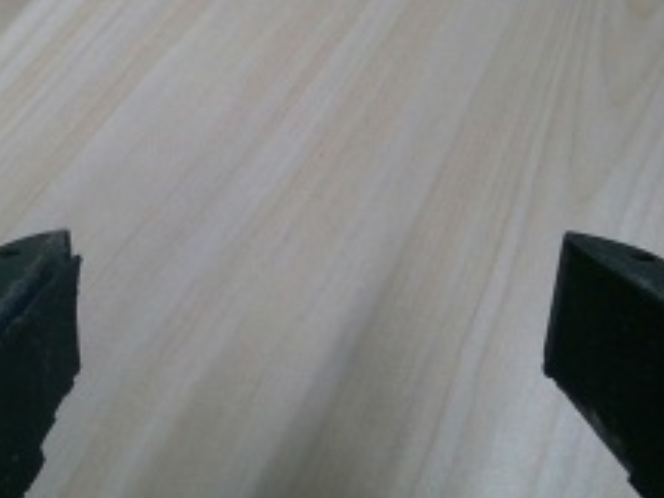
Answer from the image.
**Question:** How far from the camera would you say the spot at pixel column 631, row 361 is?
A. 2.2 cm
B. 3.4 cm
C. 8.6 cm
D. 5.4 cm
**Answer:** C. 8.6 cm

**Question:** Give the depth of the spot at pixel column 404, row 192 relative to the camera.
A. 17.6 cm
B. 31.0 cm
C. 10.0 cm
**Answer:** A. 17.6 cm

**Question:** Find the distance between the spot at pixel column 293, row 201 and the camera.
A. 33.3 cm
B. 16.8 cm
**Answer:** B. 16.8 cm

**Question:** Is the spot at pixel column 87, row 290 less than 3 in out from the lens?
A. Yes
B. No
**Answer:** B. No

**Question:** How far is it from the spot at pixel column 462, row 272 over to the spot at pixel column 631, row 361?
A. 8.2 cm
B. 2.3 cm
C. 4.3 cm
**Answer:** A. 8.2 cm

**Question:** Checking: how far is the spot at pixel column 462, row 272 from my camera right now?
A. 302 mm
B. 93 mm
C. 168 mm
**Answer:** C. 168 mm

